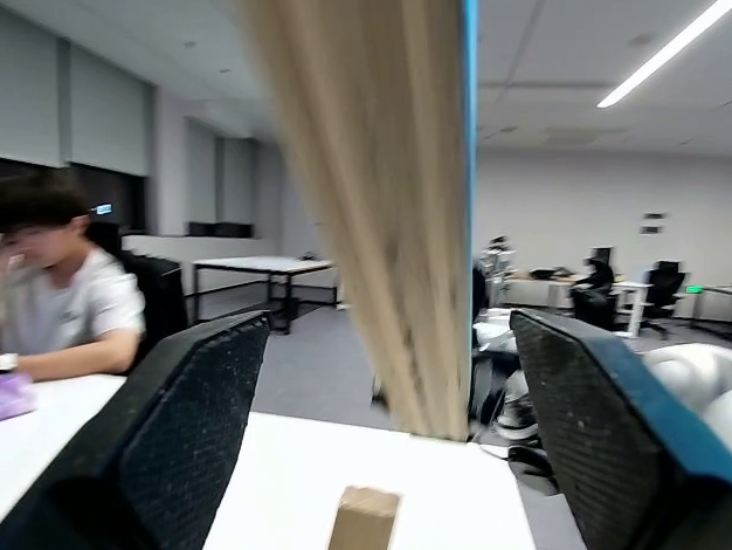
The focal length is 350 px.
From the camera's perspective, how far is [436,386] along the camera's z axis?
127 millimetres

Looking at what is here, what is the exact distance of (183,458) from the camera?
61 mm

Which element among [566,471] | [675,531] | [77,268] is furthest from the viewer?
[77,268]

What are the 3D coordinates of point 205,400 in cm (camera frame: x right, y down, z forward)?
(-3.0, 2.4, 6.7)

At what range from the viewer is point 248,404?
86mm

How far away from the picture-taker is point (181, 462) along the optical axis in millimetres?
60

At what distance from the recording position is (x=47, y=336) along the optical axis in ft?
3.024

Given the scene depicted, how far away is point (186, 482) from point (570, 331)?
0.078 metres

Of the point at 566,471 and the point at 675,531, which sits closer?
the point at 675,531

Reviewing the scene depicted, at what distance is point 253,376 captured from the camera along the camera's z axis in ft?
0.291

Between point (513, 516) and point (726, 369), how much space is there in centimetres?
34.2

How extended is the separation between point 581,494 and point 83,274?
1186 mm

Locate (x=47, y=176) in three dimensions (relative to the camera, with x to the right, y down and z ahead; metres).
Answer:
(-0.766, -0.236, 0.893)

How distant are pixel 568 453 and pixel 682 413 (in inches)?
0.88

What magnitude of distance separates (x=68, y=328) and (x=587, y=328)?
1.185 m

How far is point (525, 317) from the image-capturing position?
87 mm

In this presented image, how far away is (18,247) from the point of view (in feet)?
2.870

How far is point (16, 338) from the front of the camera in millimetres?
920

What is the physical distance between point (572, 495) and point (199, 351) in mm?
78

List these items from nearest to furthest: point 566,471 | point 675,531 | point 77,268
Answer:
point 675,531, point 566,471, point 77,268

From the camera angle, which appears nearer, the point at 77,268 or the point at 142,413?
the point at 142,413

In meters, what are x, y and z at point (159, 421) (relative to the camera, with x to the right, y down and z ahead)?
(-0.032, 0.023, 0.055)
